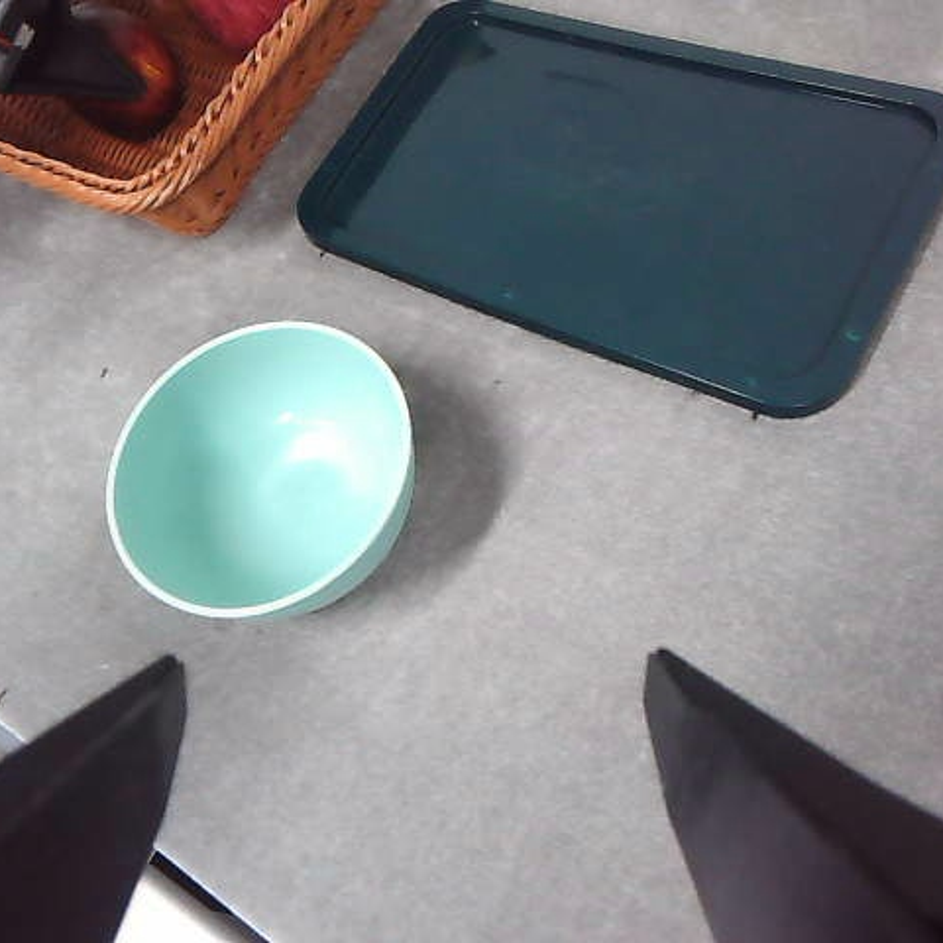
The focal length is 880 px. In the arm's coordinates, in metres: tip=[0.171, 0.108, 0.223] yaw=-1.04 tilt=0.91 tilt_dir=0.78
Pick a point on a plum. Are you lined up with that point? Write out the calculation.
Plum: at (134, 67)
Where the gripper would land if lowered straight down: (596, 843)
Error right in the image ≈ -0.191 m
Error up in the image ≈ 0.362 m
Image right, in the arm's axes = (cos(yaw), sin(yaw)) = (cos(-1.04), sin(-1.04)) = (0.506, -0.862)
Image up, in the arm's axes = (-sin(yaw), cos(yaw)) = (0.862, 0.506)
Move = error right · image right + error up · image up = -0.191 · (0.506, -0.862) + 0.362 · (0.862, 0.506) = (0.215, 0.348) m
Target = tip + move = (0.171, 0.108) + (0.215, 0.348) = (0.386, 0.456) m
Distance to move = √(0.215² + 0.348²) = 0.409 m
Lined up (within 0.02 m)? 0.409 ≥ 0.02, so no
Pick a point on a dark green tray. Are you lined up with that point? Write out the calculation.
Dark green tray: at (635, 197)
Where the gripper would land if lowered straight down: (596, 843)
Error right in the image ≈ 0.042 m
Error up in the image ≈ 0.264 m
Image right, in the arm's axes = (cos(yaw), sin(yaw)) = (cos(-1.04), sin(-1.04)) = (0.506, -0.862)
Image up, in the arm's axes = (-sin(yaw), cos(yaw)) = (0.862, 0.506)
Move = error right · image right + error up · image up = 0.042 · (0.506, -0.862) + 0.264 · (0.862, 0.506) = (0.249, 0.097) m
Target = tip + move = (0.171, 0.108) + (0.249, 0.097) = (0.420, 0.205) m
Distance to move = √(0.249² + 0.097²) = 0.267 m
Lined up (within 0.02 m)? 0.267 ≥ 0.02, so no
